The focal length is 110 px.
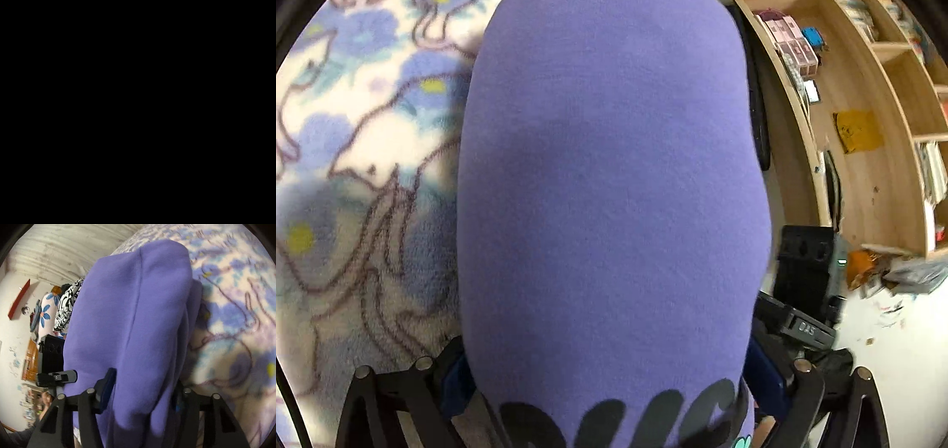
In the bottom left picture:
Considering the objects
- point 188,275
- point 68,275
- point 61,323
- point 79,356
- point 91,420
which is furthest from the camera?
point 68,275

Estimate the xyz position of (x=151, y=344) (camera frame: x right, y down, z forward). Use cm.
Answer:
(0.9, 0.1, 7.5)

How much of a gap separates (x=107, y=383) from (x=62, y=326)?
0.584 metres

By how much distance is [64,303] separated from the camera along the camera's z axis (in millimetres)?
492

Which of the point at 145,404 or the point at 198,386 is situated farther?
the point at 198,386

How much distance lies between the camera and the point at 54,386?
0.335 feet

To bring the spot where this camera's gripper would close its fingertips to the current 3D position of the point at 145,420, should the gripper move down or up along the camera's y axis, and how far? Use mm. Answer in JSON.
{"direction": "down", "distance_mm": 31}

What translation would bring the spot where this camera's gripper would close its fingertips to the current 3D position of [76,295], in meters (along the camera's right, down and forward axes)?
(-0.305, -0.272, 0.287)

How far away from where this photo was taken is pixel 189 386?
0.098 m

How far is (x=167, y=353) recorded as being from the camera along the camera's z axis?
7.4 cm

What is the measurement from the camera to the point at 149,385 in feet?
0.241

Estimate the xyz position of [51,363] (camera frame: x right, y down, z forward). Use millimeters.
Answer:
(-179, 43, 159)

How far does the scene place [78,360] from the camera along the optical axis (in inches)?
4.79

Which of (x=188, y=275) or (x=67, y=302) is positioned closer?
(x=188, y=275)

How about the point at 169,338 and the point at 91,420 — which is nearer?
the point at 91,420

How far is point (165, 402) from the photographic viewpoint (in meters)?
0.070

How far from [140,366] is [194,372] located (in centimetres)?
6.6

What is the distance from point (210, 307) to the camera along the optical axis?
0.343ft

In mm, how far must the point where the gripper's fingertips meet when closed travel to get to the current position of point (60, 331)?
634

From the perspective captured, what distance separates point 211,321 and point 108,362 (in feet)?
0.419

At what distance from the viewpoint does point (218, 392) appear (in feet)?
0.245

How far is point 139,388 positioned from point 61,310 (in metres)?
0.647

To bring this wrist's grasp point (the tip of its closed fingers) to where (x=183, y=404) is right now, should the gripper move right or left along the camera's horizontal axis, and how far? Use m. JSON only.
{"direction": "right", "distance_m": 0.031}

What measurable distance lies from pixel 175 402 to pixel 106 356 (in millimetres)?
82

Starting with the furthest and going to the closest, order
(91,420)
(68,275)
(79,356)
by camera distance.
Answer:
(68,275) > (79,356) > (91,420)

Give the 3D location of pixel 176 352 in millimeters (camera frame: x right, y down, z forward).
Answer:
(30, 7, 79)
